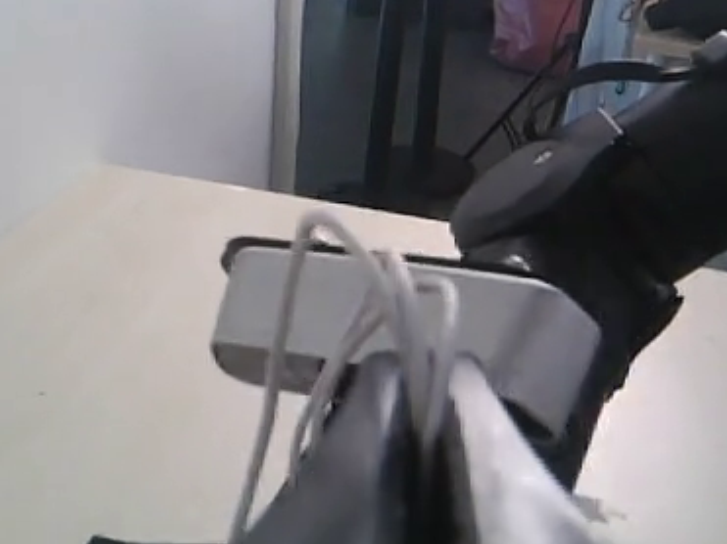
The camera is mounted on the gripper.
Along the camera's viewing axis, pixel (704, 12) is 1619 millimeters out.
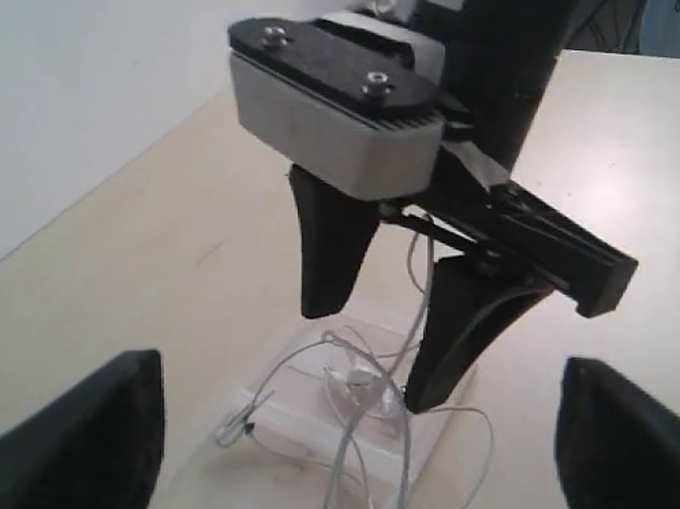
Along the camera's viewing axis, the case seen at (242, 500) is 331 millimeters out.
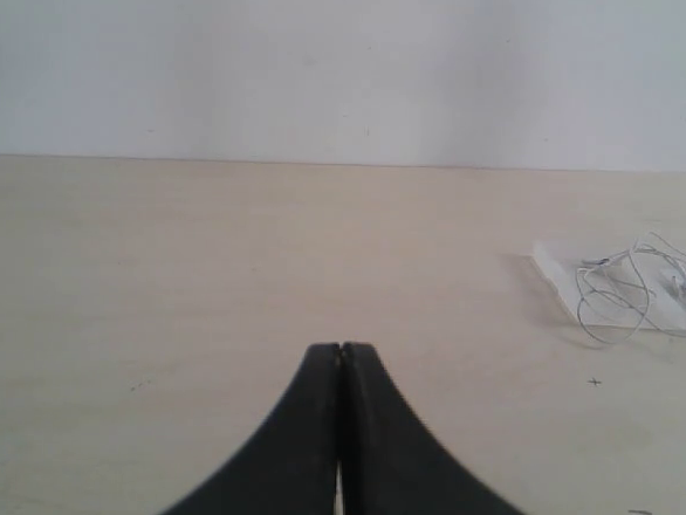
Along the camera's viewing axis, pixel (667, 7) is 699 millimeters out.
